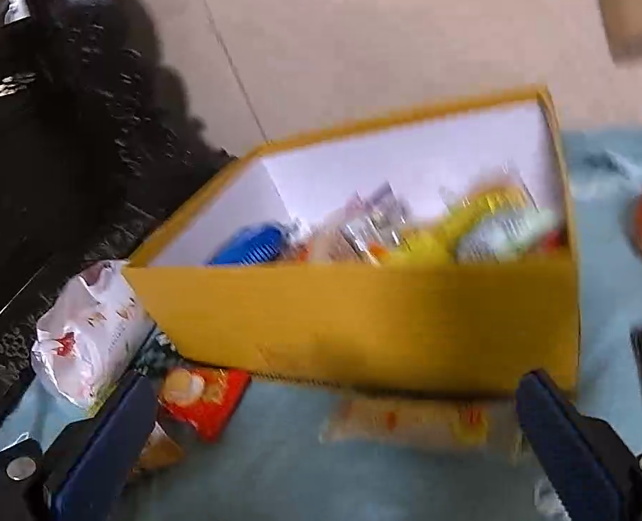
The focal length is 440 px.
Q1. is the camera less than 100 centimetres away from the point at <28, 53>
Reply YES or NO.
A1. YES

Q2. Give the depth of the point at <362, 492> relative to the camera. Use a full sentence.
A2. From the lens, the point at <362, 492> is about 23.9 centimetres away.

Q3. please estimate depth for the point at <5, 86>
Use a full sentence.
A3. From where the picture was taken, the point at <5, 86> is about 43.3 centimetres away.

Q4. I'd like to know which is nearer the camera: the point at <220, 295> or the point at <23, 105>. Use a full sentence.
A4. Comparing how far the point at <220, 295> and the point at <23, 105> are from the camera, the nearer is the point at <220, 295>.

Q5. Could you tell me how far apart the point at <217, 197> and the point at <5, 86> really are? Use a full sentence.
A5. The estimated distance from the point at <5, 86> to the point at <217, 197> is 35.5 centimetres.

Q6. How far is the point at <262, 204> from me, looking through this camera? Use a full sentence.
A6. The point at <262, 204> has a depth from the camera of 49.3 centimetres.

Q7. Estimate the camera's range to the point at <217, 197>. Use a full sentence.
A7. From where the picture was taken, the point at <217, 197> is about 43.5 centimetres away.

